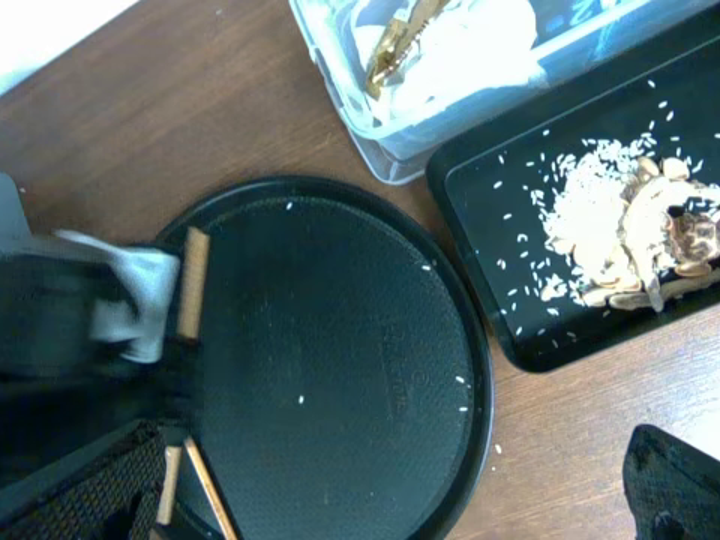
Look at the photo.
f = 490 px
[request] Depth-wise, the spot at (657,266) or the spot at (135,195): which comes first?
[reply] spot at (657,266)
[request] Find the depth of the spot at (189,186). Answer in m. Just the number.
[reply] 0.49
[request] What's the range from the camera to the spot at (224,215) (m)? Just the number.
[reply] 0.46
